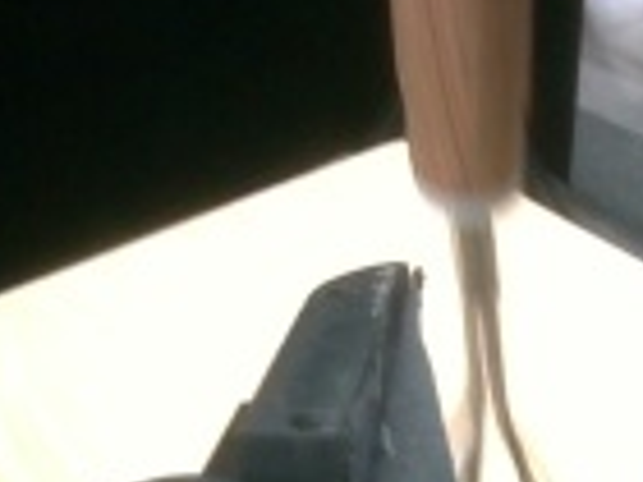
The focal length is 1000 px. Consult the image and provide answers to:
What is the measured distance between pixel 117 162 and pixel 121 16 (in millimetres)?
137

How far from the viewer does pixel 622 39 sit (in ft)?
9.055

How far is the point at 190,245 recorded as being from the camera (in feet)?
2.124

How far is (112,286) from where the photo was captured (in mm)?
619

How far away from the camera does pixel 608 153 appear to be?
2237 mm

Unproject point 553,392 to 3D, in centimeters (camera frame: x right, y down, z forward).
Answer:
(12.0, 7.8, 50.0)

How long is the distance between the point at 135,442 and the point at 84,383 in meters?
0.058

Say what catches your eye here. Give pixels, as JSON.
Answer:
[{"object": "whisk wires", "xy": [502, 461]}]

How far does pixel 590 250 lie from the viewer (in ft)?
1.964

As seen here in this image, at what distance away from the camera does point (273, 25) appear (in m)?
1.009

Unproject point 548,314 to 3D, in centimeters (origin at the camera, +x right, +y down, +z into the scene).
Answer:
(12.9, 4.2, 55.2)

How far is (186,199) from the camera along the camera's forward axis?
1037 millimetres

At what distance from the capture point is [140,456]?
0.498m

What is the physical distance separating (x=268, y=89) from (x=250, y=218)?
394 mm
